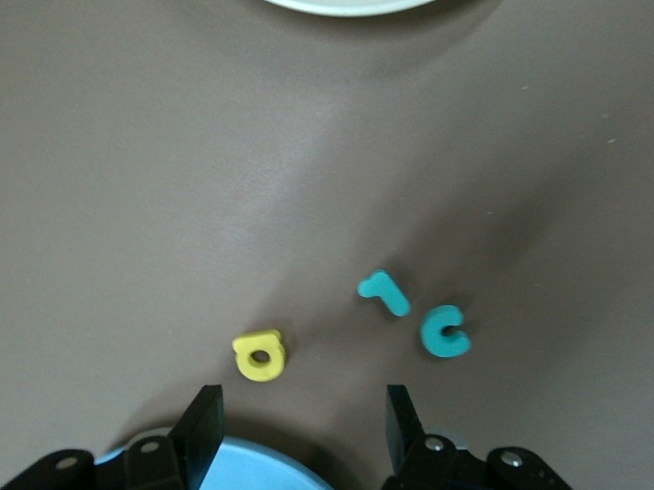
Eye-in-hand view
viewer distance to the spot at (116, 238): 20.7 centimeters
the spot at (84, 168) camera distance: 20.3 centimeters
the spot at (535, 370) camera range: 20.5 centimeters
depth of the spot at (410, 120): 19.0 centimeters
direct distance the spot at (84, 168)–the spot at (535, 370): 25.2 centimeters
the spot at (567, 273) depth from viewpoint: 19.6 centimeters
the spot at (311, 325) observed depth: 20.8 centimeters
